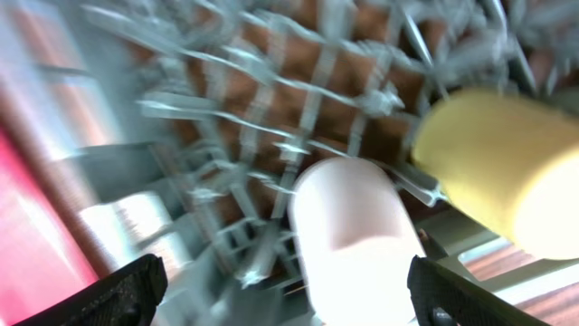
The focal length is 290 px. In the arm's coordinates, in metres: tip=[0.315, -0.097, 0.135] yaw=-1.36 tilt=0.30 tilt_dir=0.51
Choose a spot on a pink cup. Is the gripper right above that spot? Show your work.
Pink cup: pixel (353, 236)
Where the gripper would land: (303, 181)
Gap right in the image ≈ 0.027 m
Gap up in the image ≈ -0.005 m
Image right, in the arm's axes = (cos(yaw), sin(yaw)) = (cos(-1.36), sin(-1.36)) = (0.209, -0.978)
Image up, in the arm's axes = (-sin(yaw), cos(yaw)) = (0.978, 0.209)
Move = gap right × image right + gap up × image up = 0.027 × (0.209, -0.978) + (-0.005) × (0.978, 0.209) = (0.001, -0.027) m
New position = tip + move = (0.315, -0.097) + (0.001, -0.027) = (0.316, -0.124) m
Length of the move = √(0.001² + (-0.027)²) = 0.027 m
Lined up (within 0.02 m)? 0.027 ≥ 0.02, so no
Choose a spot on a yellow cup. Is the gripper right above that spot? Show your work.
Yellow cup: pixel (507, 163)
Where the gripper would land: (303, 181)
Gap right in the image ≈ 0.092 m
Gap up in the image ≈ 0.030 m
Image right, in the arm's axes = (cos(yaw), sin(yaw)) = (cos(-1.36), sin(-1.36)) = (0.209, -0.978)
Image up, in the arm's axes = (-sin(yaw), cos(yaw)) = (0.978, 0.209)
Move = gap right × image right + gap up × image up = 0.092 × (0.209, -0.978) + 0.030 × (0.978, 0.209) = (0.049, -0.084) m
New position = tip + move = (0.315, -0.097) + (0.049, -0.084) = (0.364, -0.181) m
Length of the move = √(0.049² + (-0.084)²) = 0.097 m
Lined up (within 0.02 m)? 0.097 ≥ 0.02, so no
